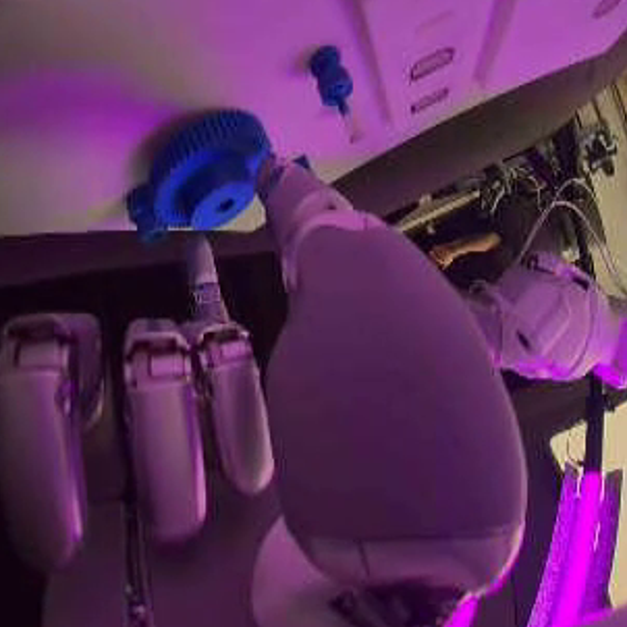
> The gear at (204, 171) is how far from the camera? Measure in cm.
It's 10.5 cm away.
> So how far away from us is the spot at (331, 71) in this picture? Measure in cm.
9.1 cm or so.
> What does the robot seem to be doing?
Handling a toothed wheel
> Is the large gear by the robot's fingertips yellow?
No, it is blue.
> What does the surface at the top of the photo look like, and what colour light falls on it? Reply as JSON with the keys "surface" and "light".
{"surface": "pale and smooth", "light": "purple"}
